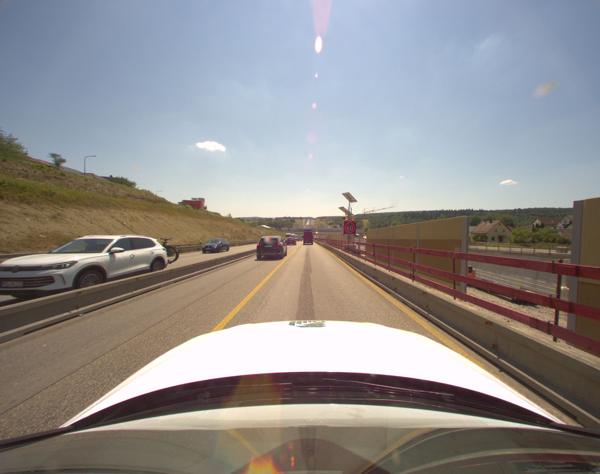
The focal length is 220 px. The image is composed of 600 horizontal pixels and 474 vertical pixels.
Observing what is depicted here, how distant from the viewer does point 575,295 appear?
698cm

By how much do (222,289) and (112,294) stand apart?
2.49 m

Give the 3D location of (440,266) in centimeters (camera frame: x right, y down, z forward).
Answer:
(856, 189, 1409)

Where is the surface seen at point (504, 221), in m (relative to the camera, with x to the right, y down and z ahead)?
(69.01, -4.69, 77.54)

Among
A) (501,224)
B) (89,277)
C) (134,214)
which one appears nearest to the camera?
(89,277)

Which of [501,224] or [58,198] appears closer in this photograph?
[58,198]

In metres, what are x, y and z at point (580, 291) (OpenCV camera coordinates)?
(8.42, 1.69, 6.85)

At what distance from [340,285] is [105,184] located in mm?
52249

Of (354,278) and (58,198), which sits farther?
(58,198)

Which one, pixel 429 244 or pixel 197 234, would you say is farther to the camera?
pixel 197 234

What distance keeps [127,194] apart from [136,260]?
46687 millimetres

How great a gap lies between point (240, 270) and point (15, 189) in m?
22.1

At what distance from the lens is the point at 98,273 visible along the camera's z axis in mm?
6226

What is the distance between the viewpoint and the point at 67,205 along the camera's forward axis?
69.6 ft

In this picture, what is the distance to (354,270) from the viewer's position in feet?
33.0

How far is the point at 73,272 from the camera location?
601 centimetres

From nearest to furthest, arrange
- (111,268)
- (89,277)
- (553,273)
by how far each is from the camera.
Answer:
(553,273) → (89,277) → (111,268)

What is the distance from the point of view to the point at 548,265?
10.3ft

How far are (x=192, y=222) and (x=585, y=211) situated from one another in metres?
47.7

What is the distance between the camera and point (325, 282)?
7474 millimetres

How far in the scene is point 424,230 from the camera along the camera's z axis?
16085 mm

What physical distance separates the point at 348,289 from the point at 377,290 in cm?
80

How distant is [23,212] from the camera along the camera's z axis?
1649 cm
